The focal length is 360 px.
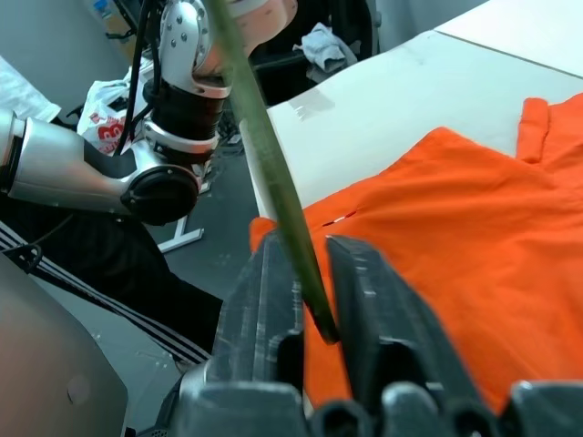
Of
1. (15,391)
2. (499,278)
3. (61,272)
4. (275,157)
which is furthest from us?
(61,272)

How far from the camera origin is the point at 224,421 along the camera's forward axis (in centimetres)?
4.7

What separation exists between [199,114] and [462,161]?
0.249m

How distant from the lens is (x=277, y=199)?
73 mm

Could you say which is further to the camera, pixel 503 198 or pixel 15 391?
pixel 503 198

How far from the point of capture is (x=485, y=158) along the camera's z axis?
33.5 cm

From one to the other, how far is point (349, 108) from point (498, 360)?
0.408 m

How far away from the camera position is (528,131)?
13.31 inches

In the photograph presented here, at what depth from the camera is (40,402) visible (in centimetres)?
20.3

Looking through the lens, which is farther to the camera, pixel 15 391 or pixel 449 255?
pixel 449 255

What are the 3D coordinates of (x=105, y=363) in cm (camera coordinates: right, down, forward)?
(-14.1, 11.4, 27.7)

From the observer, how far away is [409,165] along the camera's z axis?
378mm

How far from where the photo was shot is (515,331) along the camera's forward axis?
226 millimetres

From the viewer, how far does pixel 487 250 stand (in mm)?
279

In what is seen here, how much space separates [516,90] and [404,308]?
44.8 centimetres

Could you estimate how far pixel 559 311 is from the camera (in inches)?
8.78

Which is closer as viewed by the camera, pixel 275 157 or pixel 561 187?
pixel 275 157

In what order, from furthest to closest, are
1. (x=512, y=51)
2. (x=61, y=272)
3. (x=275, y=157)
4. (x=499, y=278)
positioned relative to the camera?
(x=61, y=272) → (x=512, y=51) → (x=499, y=278) → (x=275, y=157)

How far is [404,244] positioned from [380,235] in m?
0.025

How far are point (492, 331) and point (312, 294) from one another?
0.212 metres

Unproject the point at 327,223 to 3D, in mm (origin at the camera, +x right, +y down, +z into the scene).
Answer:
(41, 6, 373)

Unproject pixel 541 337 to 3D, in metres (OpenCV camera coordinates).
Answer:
(0.155, 0.073, 0.217)
